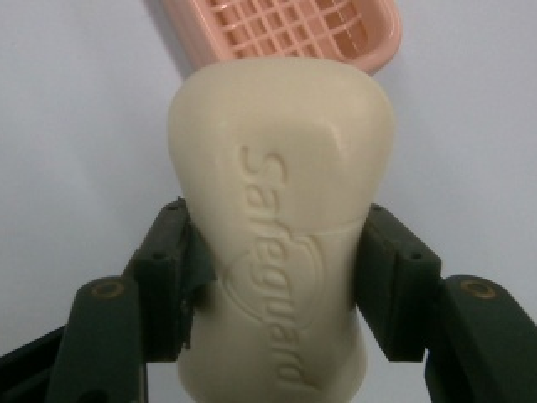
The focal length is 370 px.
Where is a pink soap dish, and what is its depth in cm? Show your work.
Position in the image: (346, 31)
Opposite edges: (180, 36), (400, 36)
Apparent size = 400 - 180 = 220 px
Real size: about 9.9 cm
Depth = focal length * real size / apparent size = 370 * 9.9 / 220 = 16.6 cm
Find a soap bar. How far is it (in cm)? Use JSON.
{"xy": [281, 121], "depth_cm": 7.4}
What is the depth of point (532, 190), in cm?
20.9
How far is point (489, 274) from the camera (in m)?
0.201
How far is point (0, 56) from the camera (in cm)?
15.8
